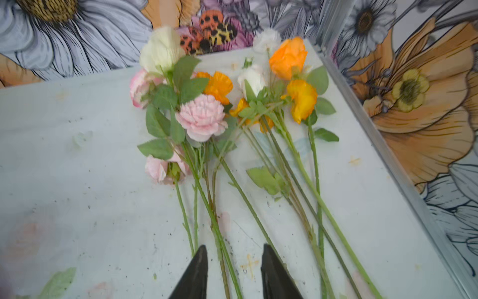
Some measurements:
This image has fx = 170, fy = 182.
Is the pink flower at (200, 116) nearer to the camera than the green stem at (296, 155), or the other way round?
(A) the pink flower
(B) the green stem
(A)
